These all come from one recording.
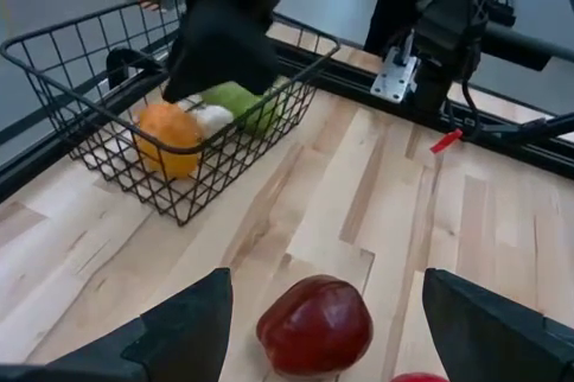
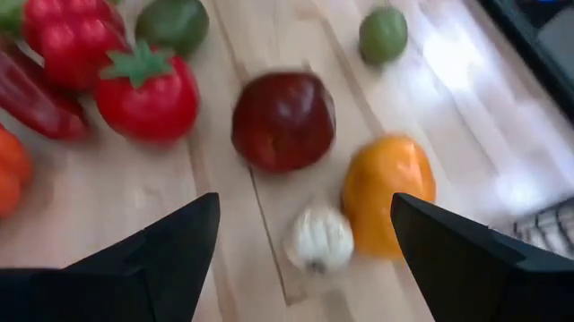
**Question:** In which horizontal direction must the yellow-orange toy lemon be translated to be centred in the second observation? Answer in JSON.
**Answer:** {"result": "left"}

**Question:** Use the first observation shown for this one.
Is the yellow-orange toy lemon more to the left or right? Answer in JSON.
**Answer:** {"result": "left"}

